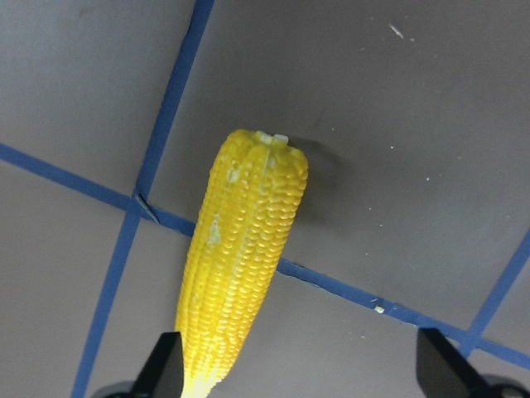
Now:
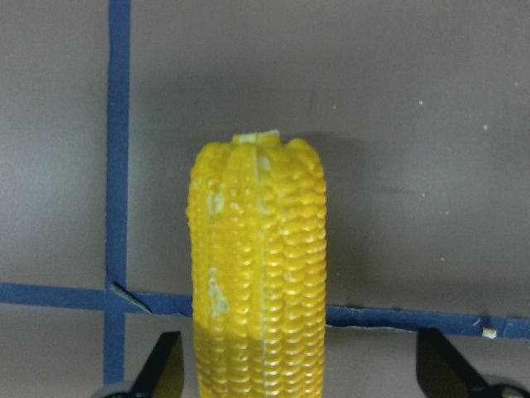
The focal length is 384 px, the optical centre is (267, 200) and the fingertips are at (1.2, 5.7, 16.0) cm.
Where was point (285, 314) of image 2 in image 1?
[253, 256]
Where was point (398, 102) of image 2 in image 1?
[377, 141]
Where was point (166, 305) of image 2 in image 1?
[171, 222]
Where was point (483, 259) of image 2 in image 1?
[392, 262]
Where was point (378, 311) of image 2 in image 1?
[312, 272]
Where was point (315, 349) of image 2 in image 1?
[264, 282]
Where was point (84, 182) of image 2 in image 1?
[139, 117]
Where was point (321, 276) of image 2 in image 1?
[283, 240]
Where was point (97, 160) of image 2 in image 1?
[153, 104]
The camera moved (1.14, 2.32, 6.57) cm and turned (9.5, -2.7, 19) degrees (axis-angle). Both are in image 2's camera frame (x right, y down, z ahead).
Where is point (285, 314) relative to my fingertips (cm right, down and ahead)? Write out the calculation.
In image 1: (253, 256)
Lens distortion: small
Without the rotation = (253, 256) rotated by (-9.5, 2.7, -19) degrees = (301, 321)
Parallax in x = 301 - 285 = 16 px
Pixels from centre = 301 - 267 = 34 px
Depth = (focal length * move right - pixels from centre * move ahead) / parallax = (384 * 1.14 - 34 * 6.57) / 16 = (437.76 - 223.38) / 16 = 214.38 / 16 = 13.4 cm
Right of the camera = (x - centre x) * depth / focal length = (285 - 267) * 13.4 / 384 = 0.6 cm
Down from the camera = (y - centre y) * depth / focal length = (314 - 200) * 13.4 / 384 = 4.0 cm
From the fingertips = (right, down, depth) - fingertips = (0.6, 4.0, 13.4) - (1.2, 5.7, 16.0) = (-0.6, -1.7, -2.6) cm
Between the fingers? no
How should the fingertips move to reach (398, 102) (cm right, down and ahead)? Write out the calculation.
In image 1: (377, 141)
Lens distortion: small
Without the rotation = (377, 141) rotated by (-9.5, 2.7, -19) degrees = (379, 168)
Parallax in y = 168 - 102 = 66 px
Pixels from centre = 168 - 200 = -32 px
Depth = (focal length * move down - pixels from centre * move ahead) / parallax = (384 * 2.32 - (-32) * 6.57) / 66 = (890.88 - (-210.24)) / 66 = 1101.12 / 66 = 16.7 cm
Right of the camera = (x - centre x) * depth / focal length = (398 - 267) * 16.7 / 384 = 5.7 cm
Down from the camera = (y - centre y) * depth / focal length = (102 - 200) * 16.7 / 384 = -4.3 cm
From the fingertips = (right, down, depth) - fingertips = (5.7, -4.3, 16.7) - (1.2, 5.7, 16.0) = (4.5, -10.0, 0.7) cm
Between the fingers? no
